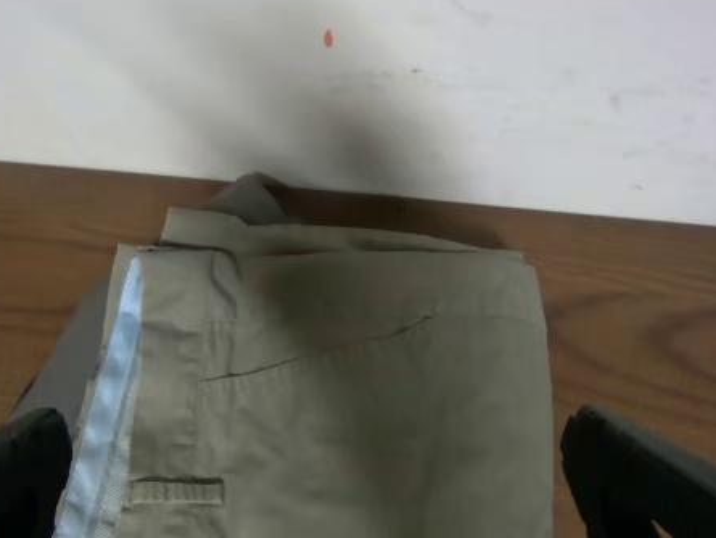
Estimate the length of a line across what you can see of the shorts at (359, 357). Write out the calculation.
Real span ≈ 31.2 cm
Edge pixels: (50, 357), (547, 357)
Apparent span = 547 − 50 = 497 px
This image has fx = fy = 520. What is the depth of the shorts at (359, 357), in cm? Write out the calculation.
Distance = focal length × real span / apparent span = 520 × 31.2 / 497 = 32.6 cm
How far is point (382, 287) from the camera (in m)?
0.327
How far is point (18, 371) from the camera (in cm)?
40.5
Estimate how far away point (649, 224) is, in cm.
43.1
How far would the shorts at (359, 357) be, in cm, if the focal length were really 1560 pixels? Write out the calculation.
Distance = focal length × real span / apparent span = 1560 × 31.2 / 497 = 97.9 cm
